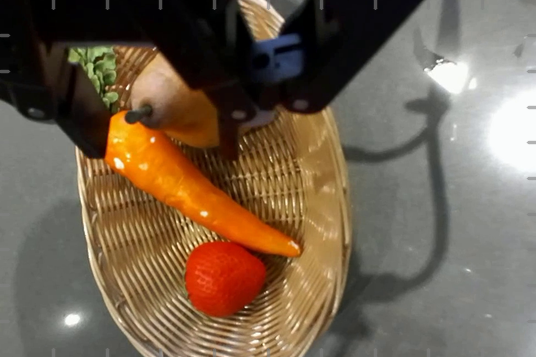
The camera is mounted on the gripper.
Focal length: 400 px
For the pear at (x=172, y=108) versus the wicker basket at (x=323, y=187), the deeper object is the wicker basket.
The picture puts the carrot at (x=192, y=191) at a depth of 24.0cm.
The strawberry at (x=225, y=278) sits 22.6cm from the camera.
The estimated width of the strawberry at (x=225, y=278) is 4.6cm.
